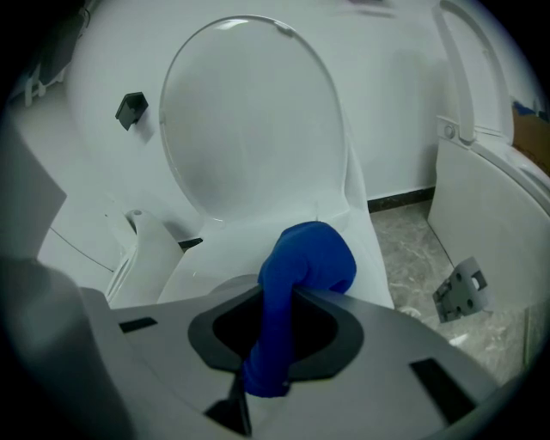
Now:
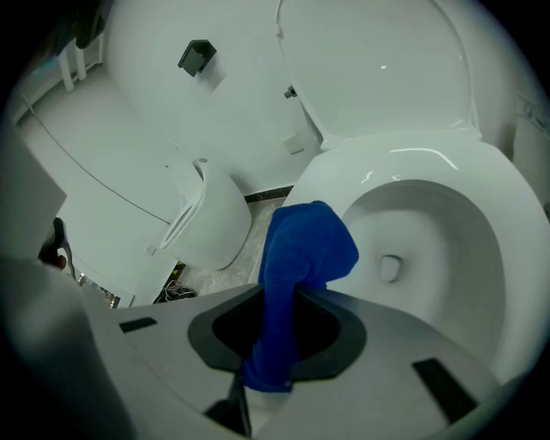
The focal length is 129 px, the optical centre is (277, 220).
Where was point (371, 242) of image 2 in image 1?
hidden
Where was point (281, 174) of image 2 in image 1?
hidden
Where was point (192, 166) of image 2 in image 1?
[126, 219]
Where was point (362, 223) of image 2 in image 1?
hidden
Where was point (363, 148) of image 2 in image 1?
[218, 244]
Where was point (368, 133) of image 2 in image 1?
[238, 217]
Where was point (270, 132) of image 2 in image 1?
hidden
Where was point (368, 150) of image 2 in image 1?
[221, 247]
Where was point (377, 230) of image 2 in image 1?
hidden
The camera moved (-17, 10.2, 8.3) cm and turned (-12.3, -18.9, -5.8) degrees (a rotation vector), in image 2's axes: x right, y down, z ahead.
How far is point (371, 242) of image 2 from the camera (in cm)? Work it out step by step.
Match in image 1: hidden, so can't triangulate
Estimated depth ≈ 27.7 cm
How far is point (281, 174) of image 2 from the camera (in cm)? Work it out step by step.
Match in image 1: hidden, so can't triangulate
Estimated depth ≈ 84.8 cm
